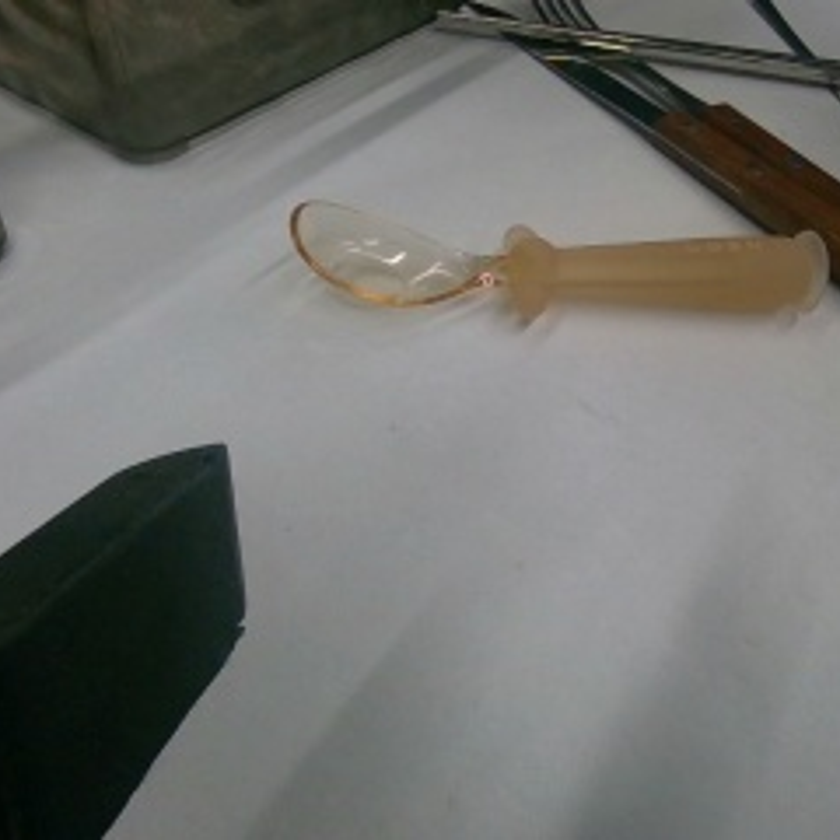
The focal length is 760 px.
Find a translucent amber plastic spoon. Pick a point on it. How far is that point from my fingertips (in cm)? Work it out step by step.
Where the fingertips would meet: at (604, 463), depth ≈ 11.2 cm
Translucent amber plastic spoon: at (754, 271), depth ≈ 18.6 cm
Forward = object depth - fingertip depth = 18.6 - 11.2 = 7.4 cm
Right of the fingertips ≈ 4.4 cm
Down from the fingertips ≈ -4.3 cm
Distance = √(forward² + right² + down²) = √(7.4² + 4.4² + (-4.3)²) = 9.6 cm
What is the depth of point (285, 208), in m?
0.19
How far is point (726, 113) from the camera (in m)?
0.24
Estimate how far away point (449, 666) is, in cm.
12.5
